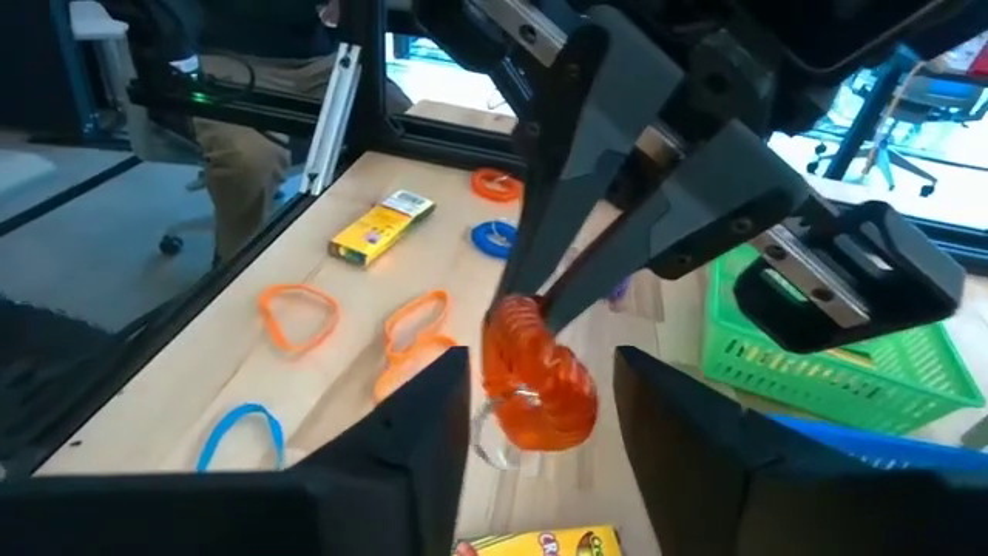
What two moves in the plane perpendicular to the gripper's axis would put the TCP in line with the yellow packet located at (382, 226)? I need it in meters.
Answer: left 0.112 and down 0.051
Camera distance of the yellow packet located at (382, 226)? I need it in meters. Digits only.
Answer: 0.415
